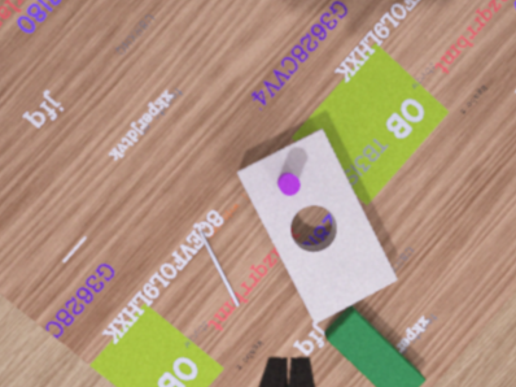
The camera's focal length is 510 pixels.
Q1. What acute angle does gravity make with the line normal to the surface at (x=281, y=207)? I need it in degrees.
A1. ~0°

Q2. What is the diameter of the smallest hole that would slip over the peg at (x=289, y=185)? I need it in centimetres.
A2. ~1.6 centimetres

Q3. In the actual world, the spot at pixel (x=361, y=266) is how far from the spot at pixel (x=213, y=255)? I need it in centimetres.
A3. ~12.2 centimetres

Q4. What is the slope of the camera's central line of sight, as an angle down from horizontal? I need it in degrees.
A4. ~85°

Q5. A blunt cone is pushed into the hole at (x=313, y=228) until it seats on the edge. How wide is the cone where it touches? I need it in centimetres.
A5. ~3.8 centimetres

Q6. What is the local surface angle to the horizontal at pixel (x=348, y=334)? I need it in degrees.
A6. ~0°

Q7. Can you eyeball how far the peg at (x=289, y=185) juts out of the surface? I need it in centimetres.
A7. ~3.3 centimetres

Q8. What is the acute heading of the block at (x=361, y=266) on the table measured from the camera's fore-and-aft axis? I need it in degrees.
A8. ~26°

